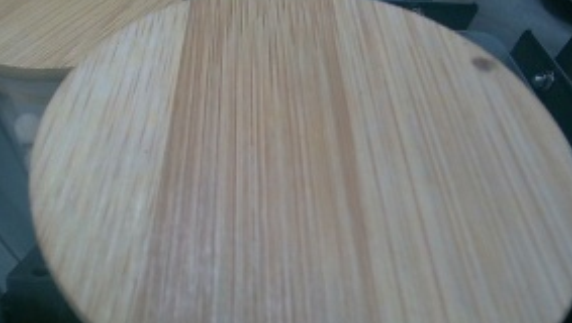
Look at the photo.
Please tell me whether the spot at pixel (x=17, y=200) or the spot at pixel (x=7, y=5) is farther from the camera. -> spot at pixel (x=17, y=200)
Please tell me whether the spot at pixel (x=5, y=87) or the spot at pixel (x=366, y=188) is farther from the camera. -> spot at pixel (x=5, y=87)
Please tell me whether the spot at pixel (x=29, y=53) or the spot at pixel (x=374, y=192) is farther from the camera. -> spot at pixel (x=29, y=53)
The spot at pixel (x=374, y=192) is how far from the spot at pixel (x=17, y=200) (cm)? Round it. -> 15
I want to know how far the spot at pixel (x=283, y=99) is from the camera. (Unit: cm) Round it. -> 8
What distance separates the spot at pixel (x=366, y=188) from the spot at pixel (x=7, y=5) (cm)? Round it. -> 10
